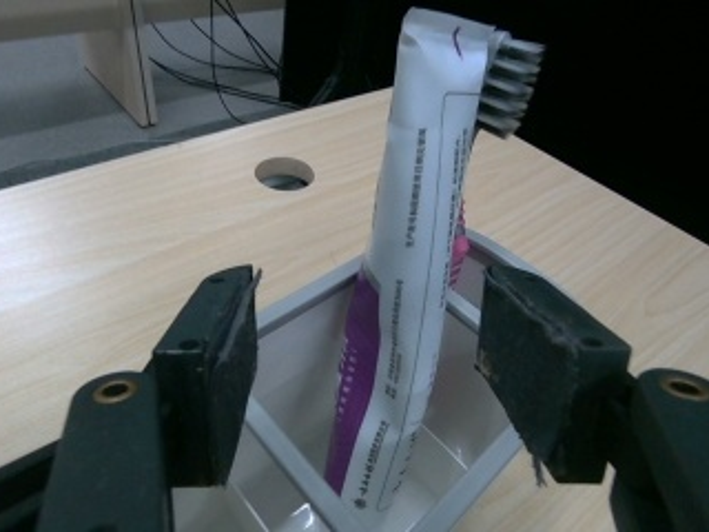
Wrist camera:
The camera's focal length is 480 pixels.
For the log: distance between the surface at (43, 404) and the surface at (424, 147), in meters? Roughly is fine. Number only. Answer: 0.22
Please compare the surface at (442, 129) and the surface at (56, 91) and say which is nearer to the camera. Answer: surface at (442, 129)
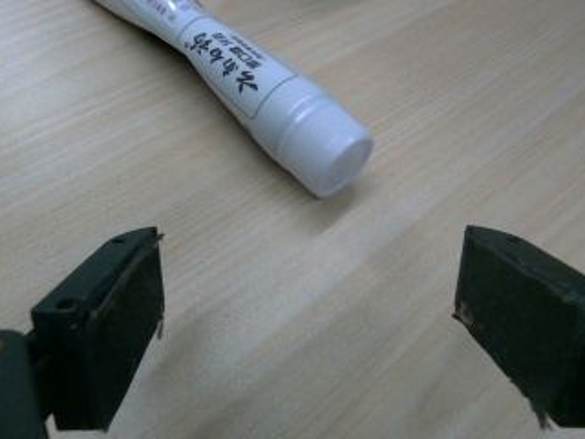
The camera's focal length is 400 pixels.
For the log: distance between the surface at (406, 331) and the surface at (468, 154), in meters? Roughly is fine. Number only. Answer: 0.08
Please compare the surface at (406, 331) and the surface at (578, 185) and say which is nearer to the camera. Answer: surface at (406, 331)
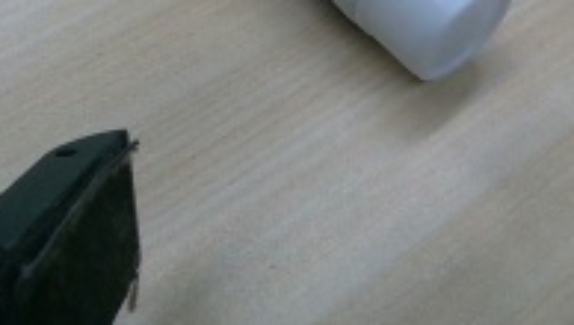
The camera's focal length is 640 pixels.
For the log: distance between the surface at (439, 54) and the surface at (468, 48), in meters? Roughly is fine. Number only. Answer: 0.01
